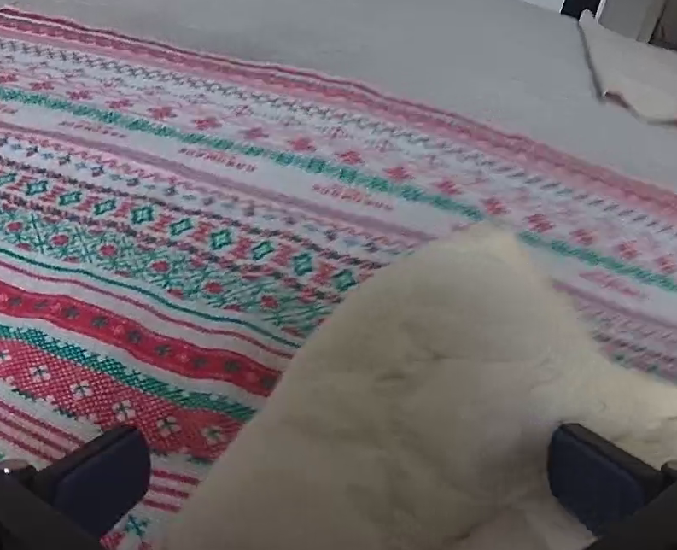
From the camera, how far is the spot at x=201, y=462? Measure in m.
about 0.163 m
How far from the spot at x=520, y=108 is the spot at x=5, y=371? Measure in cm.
about 45.6 cm
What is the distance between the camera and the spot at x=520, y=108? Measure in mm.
about 508 mm
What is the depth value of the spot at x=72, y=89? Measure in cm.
about 35.6 cm
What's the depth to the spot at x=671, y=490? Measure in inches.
about 3.3 in
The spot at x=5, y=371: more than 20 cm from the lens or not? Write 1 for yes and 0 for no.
0
